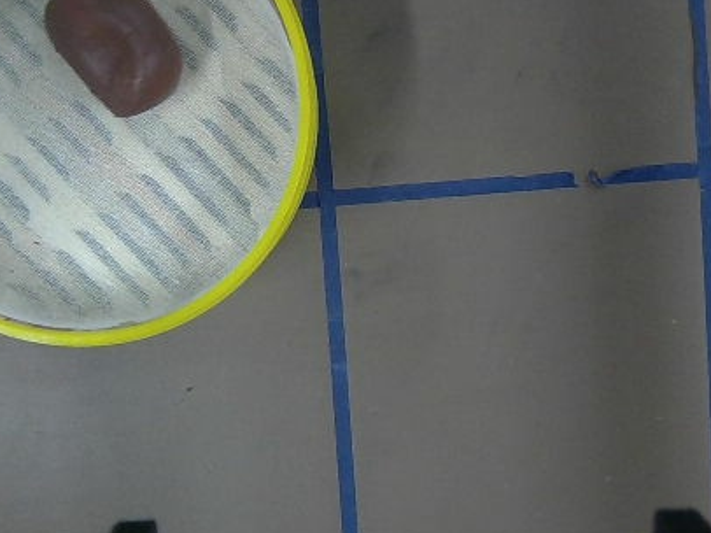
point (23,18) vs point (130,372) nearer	Point (23,18).
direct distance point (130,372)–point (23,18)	21.5 centimeters.
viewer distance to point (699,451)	52.2 centimeters.
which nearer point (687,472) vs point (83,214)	Point (83,214).
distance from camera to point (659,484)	52.2 centimeters.
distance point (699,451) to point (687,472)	1.5 centimeters.
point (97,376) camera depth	49.3 centimeters.
